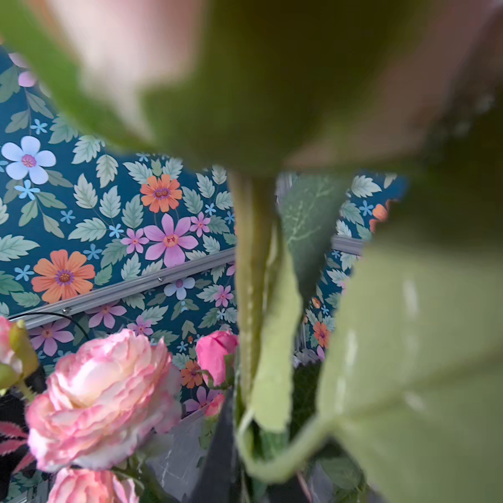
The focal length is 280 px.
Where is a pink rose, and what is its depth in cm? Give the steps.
Location: (113, 385)
Endpoints: (71, 354), (130, 454)
Size in the image = √((130 - 71)² + (454 - 354)²) = 116 px
Actual size ≈ 5.5 cm
Depth = focal length · actual size / size in the image = 280 · 5.5 / 116 = 13.3 cm
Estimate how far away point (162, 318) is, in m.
0.775
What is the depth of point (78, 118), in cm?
5.1
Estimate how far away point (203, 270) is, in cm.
82.0
